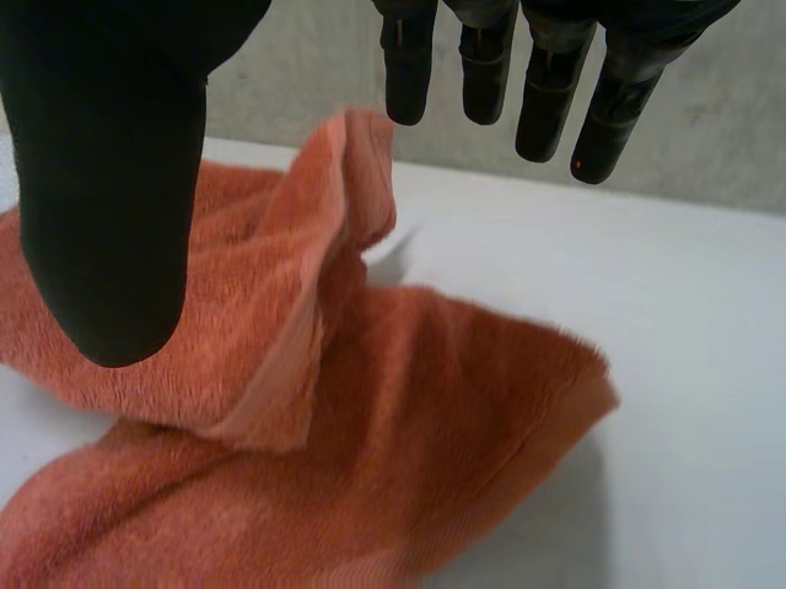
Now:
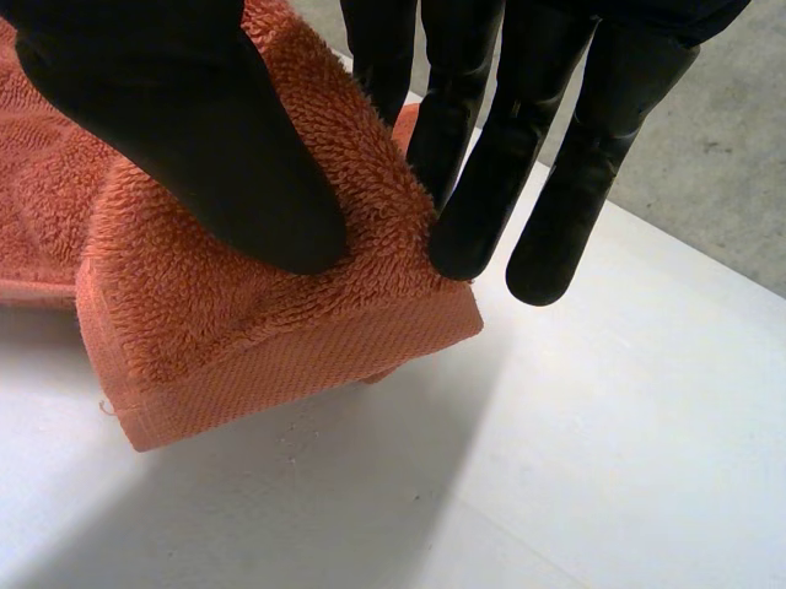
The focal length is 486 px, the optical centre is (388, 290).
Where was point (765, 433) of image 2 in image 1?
out of view
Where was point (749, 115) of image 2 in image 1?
[722, 73]
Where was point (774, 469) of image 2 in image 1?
out of view
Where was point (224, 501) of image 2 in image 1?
out of view
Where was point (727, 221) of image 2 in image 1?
[743, 172]
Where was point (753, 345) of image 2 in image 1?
out of view
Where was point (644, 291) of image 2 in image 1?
[689, 277]
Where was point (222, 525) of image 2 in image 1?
out of view
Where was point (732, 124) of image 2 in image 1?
[709, 86]
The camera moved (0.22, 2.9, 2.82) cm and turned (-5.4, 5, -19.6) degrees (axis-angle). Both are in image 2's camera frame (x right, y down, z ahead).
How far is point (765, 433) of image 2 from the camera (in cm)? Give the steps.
Same point in image 1: out of view, so can't triangulate
Depth ≈ 27.8 cm
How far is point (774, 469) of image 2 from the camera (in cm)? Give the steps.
Same point in image 1: out of view, so can't triangulate
Depth ≈ 25.2 cm
